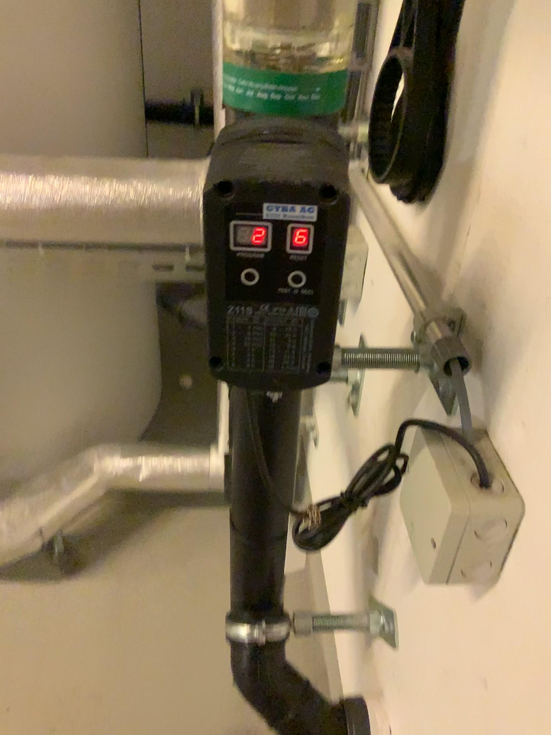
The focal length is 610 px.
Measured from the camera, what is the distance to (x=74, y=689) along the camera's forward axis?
106 centimetres

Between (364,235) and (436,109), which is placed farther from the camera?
(364,235)

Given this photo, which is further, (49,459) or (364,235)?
(49,459)

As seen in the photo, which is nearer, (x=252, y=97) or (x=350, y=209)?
(x=252, y=97)

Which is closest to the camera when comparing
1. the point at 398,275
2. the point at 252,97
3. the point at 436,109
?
the point at 252,97

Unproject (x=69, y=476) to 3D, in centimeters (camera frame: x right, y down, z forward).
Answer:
(-41, 23, 123)

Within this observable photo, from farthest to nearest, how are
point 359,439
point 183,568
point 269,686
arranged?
point 183,568 → point 359,439 → point 269,686

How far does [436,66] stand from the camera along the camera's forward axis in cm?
51

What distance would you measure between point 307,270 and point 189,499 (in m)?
1.22

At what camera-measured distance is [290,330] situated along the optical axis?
33 centimetres

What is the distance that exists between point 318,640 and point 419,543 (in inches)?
29.4

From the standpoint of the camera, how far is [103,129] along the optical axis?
1.17 metres

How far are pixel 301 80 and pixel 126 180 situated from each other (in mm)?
448

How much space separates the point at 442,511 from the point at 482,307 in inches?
5.9

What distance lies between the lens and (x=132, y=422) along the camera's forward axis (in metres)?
1.56

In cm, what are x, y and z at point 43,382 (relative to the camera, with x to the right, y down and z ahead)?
(-47, 5, 124)

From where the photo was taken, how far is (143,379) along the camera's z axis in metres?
1.60

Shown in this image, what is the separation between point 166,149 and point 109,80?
23.7 inches

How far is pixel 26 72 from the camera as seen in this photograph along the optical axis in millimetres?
980

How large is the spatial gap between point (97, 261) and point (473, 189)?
0.85 metres

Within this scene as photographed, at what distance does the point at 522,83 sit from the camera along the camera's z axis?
39cm

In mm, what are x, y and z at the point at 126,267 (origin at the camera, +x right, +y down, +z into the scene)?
(-310, -194, 1281)

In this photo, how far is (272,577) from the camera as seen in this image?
2.08 feet
